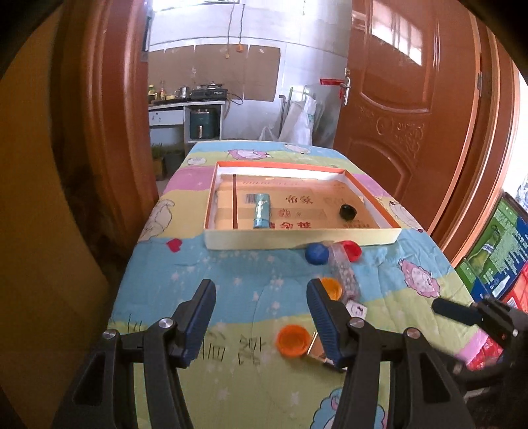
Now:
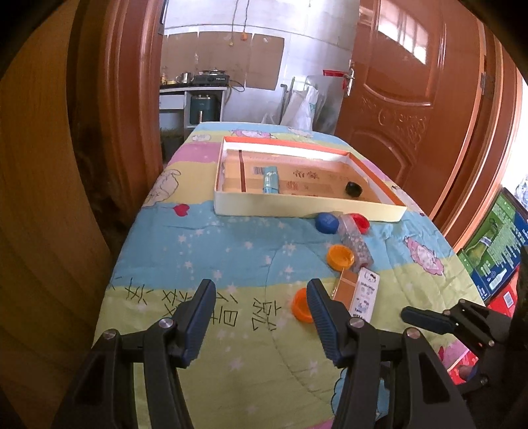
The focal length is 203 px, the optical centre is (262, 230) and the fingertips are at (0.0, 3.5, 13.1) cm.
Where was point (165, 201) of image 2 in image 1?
[160, 236]
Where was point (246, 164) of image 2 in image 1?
[239, 192]
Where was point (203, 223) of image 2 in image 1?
[194, 260]
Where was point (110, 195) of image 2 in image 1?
[105, 233]
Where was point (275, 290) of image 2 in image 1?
[261, 326]
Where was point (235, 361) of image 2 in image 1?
[222, 391]
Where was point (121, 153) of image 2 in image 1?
[113, 190]
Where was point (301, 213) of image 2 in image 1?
[291, 244]
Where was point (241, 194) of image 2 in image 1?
[229, 230]
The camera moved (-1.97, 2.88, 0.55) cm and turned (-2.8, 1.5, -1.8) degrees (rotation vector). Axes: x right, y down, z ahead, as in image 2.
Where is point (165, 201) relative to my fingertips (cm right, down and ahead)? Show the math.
In image 1: (160, 236)
Lens distortion: too large to triangulate
Estimated depth ≈ 24.2 cm
Right of the camera ≈ -12.6 cm
Down from the camera ≈ -3.8 cm
Offset = (right, down, depth) − fingertips = (-12.6, -3.8, 24.2) − (0.0, 3.5, 13.1) = (-12.6, -7.3, 11.1) cm
Between the fingers? no
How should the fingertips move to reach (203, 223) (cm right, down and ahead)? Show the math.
In image 1: (194, 260)
Lens distortion: small
With the camera's turn undone = (194, 260) rotated by (2.8, -1.5, 1.8) degrees = (188, 248)
Disparity in y = 248 − 223 = 25 px
Pixels from centre = 248 − 230 = 18 px
Depth = (focal length × move down − pixels from centre × move ahead) / disparity = (203 × 2.88 − 18 × 0.55) / 25 = (584.64 − 9.9) / 25 = 574.74 / 25 = 23.0 cm
Right of the camera ≈ -6.9 cm
Down from the camera ≈ -0.8 cm
Offset = (right, down, depth) − fingertips = (-6.9, -0.8, 23.0) − (0.0, 3.5, 13.1) = (-6.9, -4.3, 9.9) cm
Between the fingers? no
